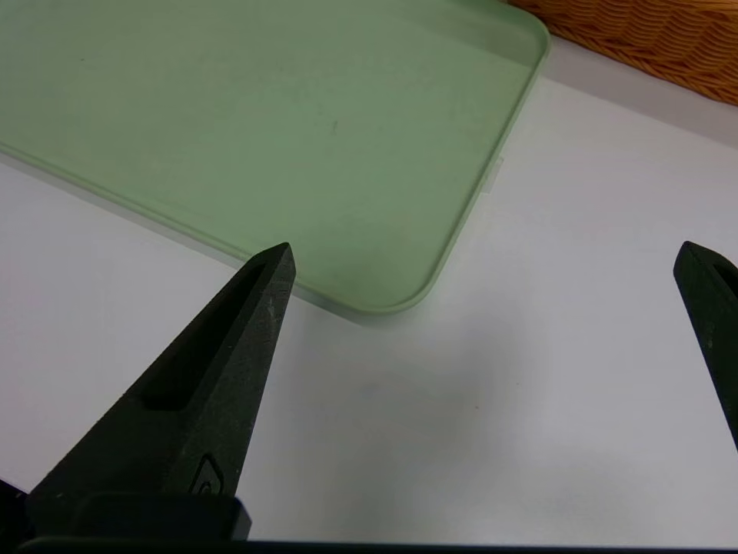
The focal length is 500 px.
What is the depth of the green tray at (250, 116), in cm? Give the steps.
Physical size: about 30.0 cm
Opposite edges: (12, 156), (498, 156)
Apparent size = 498 - 12 = 486 px
Depth = focal length * physical size / apparent size = 500 * 30.0 / 486 = 30.9 cm
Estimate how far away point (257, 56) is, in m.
0.35
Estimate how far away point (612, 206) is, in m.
0.32
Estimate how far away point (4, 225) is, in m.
0.29
